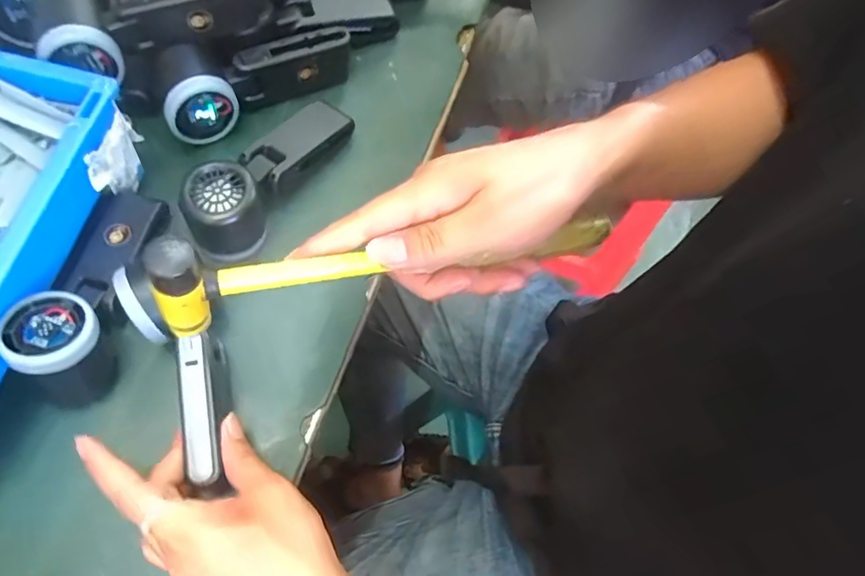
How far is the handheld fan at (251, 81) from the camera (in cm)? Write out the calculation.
Opposite edges: (157, 94), (348, 72)
Actual size ≈ 16.0 cm
Size in pixels = √((348 - 157)² + (94 - 72)²) = 192 px
Focal length ≈ 530 px
Depth = focal length × actual size / size in pixels = 530 × 16.0 / 192 = 44.2 cm
